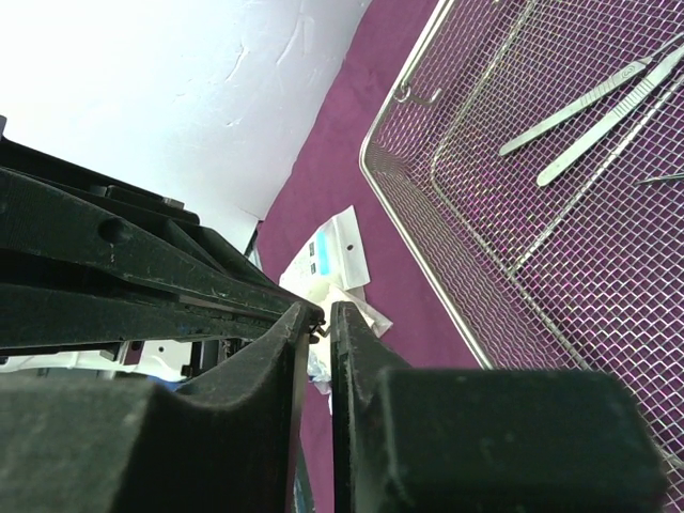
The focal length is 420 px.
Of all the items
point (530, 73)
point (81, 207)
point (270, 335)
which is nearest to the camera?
point (270, 335)

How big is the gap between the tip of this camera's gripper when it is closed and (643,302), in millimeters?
187

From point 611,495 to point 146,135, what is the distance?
0.74 m

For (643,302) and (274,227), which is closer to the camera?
(643,302)

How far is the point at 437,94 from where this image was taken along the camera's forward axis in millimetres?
371

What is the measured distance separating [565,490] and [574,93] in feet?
1.05

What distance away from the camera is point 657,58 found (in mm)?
241

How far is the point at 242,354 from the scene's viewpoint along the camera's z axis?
0.308 feet

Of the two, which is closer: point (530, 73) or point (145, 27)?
point (530, 73)

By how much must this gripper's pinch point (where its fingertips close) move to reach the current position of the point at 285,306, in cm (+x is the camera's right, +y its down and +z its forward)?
(-1.3, 0.0, 0.9)

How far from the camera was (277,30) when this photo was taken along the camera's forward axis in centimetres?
60.4

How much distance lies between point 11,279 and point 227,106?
59.3 centimetres

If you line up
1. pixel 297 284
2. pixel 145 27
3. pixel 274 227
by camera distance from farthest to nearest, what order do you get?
pixel 274 227
pixel 145 27
pixel 297 284

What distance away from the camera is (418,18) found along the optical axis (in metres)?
0.47

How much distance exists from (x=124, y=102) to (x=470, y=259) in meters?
0.57

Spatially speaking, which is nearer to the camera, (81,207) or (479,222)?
(81,207)

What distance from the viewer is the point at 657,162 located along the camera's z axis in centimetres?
23.3

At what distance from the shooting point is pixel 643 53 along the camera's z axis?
25.0 centimetres

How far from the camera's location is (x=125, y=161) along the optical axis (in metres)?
0.68

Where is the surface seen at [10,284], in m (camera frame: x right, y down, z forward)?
(-0.099, 0.007, 0.123)

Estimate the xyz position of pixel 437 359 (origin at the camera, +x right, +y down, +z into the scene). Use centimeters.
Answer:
(7.9, 8.3, 35.1)

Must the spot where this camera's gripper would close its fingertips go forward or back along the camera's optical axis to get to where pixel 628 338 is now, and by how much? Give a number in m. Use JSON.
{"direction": "forward", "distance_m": 0.080}

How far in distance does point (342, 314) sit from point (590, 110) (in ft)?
0.81

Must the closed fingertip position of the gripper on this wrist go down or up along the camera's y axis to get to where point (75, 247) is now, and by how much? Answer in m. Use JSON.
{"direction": "up", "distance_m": 0.021}

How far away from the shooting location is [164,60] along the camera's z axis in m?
0.60

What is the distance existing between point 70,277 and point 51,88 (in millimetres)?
600

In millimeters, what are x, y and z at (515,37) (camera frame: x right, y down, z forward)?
(140, -181, 338)
